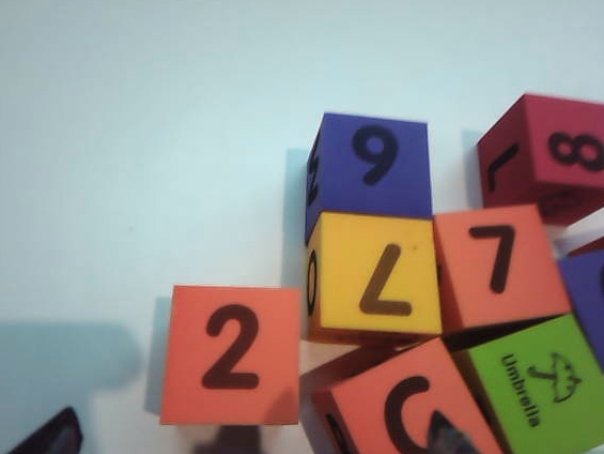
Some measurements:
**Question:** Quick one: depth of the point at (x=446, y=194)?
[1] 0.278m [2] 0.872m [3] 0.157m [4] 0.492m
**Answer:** 1

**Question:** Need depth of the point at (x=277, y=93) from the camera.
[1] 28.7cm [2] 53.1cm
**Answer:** 1

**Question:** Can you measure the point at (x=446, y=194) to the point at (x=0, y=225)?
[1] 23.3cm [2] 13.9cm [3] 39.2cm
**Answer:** 1

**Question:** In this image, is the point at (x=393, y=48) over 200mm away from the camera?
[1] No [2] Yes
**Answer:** 2

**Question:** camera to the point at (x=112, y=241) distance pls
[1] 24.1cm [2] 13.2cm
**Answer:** 1

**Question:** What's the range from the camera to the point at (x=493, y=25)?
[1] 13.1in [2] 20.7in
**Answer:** 1

